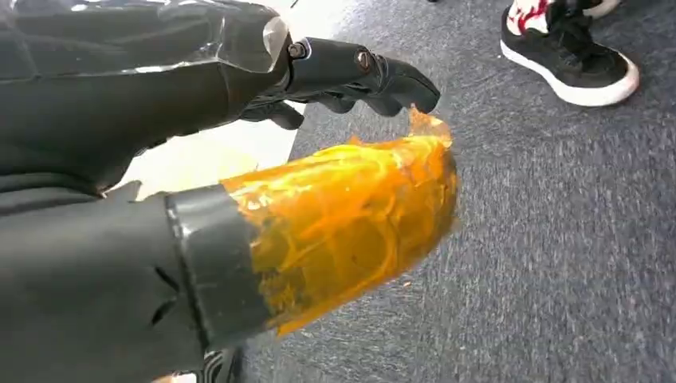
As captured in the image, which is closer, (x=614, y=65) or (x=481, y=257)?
(x=614, y=65)

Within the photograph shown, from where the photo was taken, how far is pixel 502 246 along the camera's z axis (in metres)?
0.637

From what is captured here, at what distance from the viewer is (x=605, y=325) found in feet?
1.611

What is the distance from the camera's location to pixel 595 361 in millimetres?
484

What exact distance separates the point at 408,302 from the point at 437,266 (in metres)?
0.103

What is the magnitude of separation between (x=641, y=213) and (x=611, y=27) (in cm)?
29.0

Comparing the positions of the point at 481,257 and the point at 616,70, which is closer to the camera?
the point at 616,70

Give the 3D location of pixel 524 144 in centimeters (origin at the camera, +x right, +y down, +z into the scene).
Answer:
(31.7, -8.7, 59.7)

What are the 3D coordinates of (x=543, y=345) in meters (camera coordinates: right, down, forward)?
(0.317, 0.243, 0.538)

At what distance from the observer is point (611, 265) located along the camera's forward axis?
1.657 ft

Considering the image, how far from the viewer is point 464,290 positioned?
2.183ft

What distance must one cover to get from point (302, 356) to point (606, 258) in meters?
0.733

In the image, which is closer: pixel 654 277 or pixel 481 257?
pixel 654 277

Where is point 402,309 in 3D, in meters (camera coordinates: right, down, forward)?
(0.130, 0.256, 0.750)

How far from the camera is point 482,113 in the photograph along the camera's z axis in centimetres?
67.2

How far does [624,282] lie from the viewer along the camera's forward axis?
0.489 m

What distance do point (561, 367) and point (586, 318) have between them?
0.082 meters

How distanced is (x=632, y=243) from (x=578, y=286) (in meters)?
0.097

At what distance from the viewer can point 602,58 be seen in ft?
1.535

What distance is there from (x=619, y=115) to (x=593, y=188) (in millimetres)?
115

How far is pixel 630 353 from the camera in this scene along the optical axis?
0.460 metres
